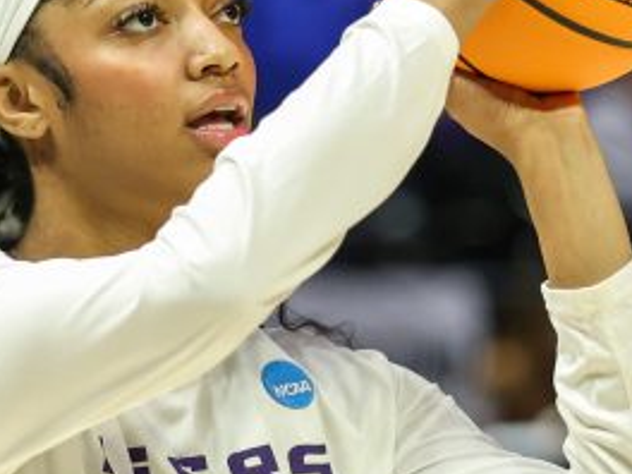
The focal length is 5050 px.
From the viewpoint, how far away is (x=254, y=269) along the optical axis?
16.1ft

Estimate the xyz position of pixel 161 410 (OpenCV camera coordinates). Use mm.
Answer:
(-177, 199, 5803)

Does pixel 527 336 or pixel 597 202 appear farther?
pixel 527 336

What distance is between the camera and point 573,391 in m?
5.75

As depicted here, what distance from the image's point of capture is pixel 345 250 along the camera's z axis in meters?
21.0

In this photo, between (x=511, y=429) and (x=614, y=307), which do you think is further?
(x=511, y=429)

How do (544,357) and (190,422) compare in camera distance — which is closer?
(190,422)

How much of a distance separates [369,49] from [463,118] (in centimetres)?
92

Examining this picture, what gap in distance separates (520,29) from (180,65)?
390mm

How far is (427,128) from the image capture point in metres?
5.07

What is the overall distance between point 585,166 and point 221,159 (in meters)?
0.81

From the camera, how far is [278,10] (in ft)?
79.7

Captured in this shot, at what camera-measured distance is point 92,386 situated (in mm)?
5088

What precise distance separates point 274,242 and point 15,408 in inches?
16.1

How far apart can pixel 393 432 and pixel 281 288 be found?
1049mm

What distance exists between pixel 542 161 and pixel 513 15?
0.30 m

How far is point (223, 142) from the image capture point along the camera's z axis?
18.7 ft

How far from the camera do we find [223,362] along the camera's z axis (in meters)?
5.93

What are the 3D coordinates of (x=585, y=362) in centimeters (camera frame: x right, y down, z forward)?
(30, 14, 570)

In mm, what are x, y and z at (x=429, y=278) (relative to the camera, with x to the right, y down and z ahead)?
(461, 170, 20491)

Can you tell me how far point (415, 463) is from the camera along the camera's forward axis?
603cm
